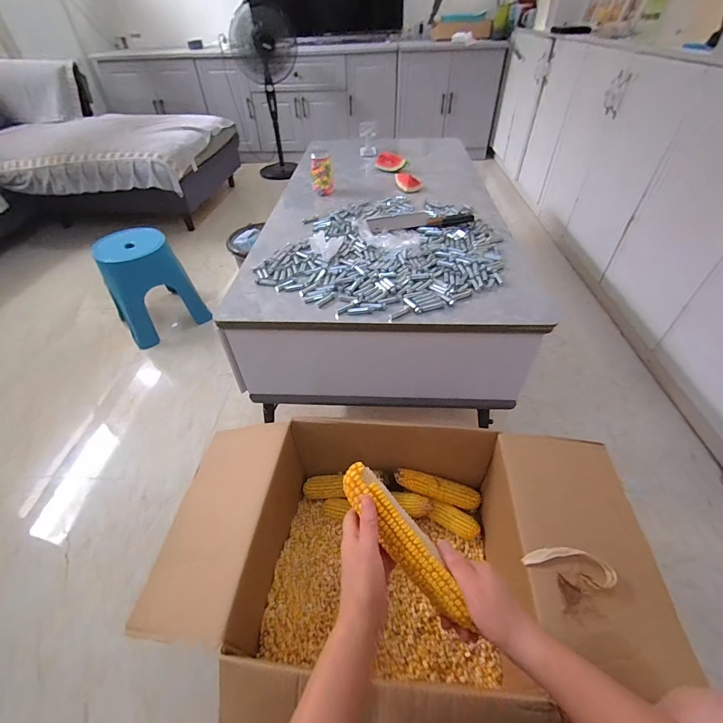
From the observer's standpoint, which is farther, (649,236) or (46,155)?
(46,155)

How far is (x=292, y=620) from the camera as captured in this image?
2.295 feet

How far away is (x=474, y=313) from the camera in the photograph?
29.28 inches

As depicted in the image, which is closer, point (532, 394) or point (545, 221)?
point (532, 394)

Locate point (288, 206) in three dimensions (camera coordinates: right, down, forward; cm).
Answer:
(-24.1, -51.0, 118.7)

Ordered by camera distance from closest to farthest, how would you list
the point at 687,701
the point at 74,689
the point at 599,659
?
1. the point at 687,701
2. the point at 599,659
3. the point at 74,689

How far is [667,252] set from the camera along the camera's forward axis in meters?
1.202

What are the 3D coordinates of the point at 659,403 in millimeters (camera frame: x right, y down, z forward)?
(970, 137, 1173)

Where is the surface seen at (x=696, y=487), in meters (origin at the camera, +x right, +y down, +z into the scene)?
(0.892, 0.335, 0.958)

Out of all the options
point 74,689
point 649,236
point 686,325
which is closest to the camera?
point 74,689

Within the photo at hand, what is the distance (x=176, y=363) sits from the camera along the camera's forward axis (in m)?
1.371

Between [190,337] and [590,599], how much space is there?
1.437 meters

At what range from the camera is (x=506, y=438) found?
71.2 cm

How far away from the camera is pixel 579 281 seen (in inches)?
67.38

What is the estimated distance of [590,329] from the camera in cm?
162.5

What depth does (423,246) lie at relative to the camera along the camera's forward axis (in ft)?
2.996

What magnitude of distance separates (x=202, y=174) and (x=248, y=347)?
5.982 feet

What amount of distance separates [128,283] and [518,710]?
1.547 m

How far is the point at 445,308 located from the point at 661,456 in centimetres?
81.3

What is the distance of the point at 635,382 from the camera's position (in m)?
1.234

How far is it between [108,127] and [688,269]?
9.240 feet

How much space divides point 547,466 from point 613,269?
45.78 inches

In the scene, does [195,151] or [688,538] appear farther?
[195,151]
